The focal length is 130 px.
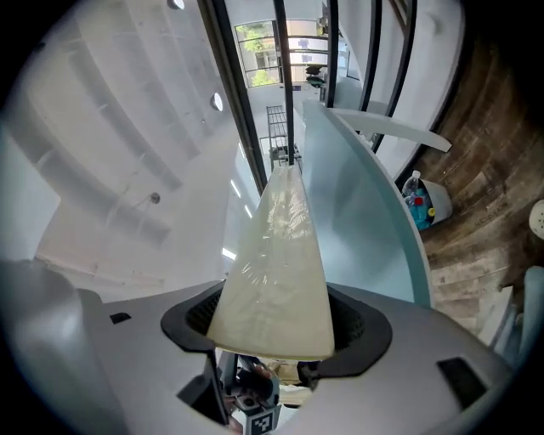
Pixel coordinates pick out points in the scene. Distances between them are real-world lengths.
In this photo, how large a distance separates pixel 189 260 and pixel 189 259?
0.026 m

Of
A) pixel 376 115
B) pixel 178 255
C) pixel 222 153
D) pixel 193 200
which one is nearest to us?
pixel 376 115

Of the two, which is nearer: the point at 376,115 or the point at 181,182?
the point at 376,115

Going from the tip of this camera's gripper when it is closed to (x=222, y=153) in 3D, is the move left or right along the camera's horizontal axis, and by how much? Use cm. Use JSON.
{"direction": "left", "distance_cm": 153.8}

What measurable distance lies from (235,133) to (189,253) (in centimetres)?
413.3

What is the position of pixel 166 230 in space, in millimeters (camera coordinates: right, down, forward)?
(-2290, 277, 2291)

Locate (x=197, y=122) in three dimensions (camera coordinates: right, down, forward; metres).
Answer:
(-2.325, -2.938, 3.102)

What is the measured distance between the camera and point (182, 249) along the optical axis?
2.293 m

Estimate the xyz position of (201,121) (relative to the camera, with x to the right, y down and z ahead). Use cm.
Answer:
(-229.3, -312.6, 326.2)

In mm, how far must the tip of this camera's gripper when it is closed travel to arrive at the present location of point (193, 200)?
3332

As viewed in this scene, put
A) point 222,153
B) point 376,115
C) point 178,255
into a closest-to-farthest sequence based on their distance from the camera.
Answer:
point 376,115
point 178,255
point 222,153

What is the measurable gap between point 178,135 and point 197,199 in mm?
1858

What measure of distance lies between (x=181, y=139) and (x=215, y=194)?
74.48 inches

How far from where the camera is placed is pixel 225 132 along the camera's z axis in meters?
3.994

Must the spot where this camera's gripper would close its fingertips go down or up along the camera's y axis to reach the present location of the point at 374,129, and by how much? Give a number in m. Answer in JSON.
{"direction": "up", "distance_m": 0.303}

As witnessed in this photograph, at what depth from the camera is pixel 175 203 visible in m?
2.657

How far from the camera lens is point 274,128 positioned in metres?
4.232

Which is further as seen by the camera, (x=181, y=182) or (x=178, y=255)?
(x=181, y=182)

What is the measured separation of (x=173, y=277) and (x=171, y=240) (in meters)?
0.788

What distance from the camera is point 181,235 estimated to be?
2403 mm

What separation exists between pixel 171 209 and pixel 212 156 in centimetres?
194.9

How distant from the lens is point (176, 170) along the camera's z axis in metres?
2.717

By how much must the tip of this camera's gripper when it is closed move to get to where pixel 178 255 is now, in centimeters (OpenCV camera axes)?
(-191.3, 71.5, 212.7)

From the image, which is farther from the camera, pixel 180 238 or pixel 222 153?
pixel 222 153

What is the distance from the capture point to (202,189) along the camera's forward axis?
2.953 meters

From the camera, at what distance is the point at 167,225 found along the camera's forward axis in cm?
234.7

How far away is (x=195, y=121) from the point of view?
301.9 centimetres
